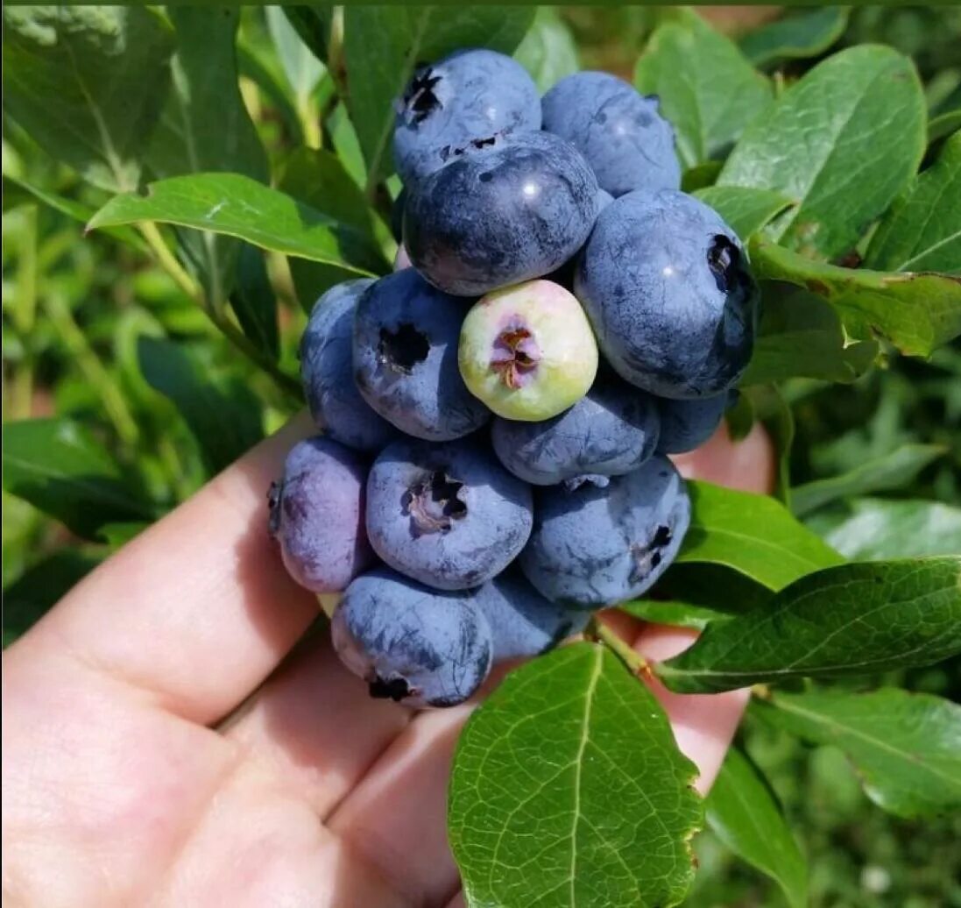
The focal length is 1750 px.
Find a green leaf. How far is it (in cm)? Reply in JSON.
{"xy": [246, 219], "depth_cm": 18.3}
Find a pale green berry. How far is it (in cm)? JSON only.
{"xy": [527, 351], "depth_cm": 16.0}
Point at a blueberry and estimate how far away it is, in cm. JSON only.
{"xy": [669, 295], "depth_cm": 16.0}
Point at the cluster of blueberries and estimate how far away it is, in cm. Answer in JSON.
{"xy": [512, 382], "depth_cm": 16.2}
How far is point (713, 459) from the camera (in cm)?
23.3
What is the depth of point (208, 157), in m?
0.213
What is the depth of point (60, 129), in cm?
20.8
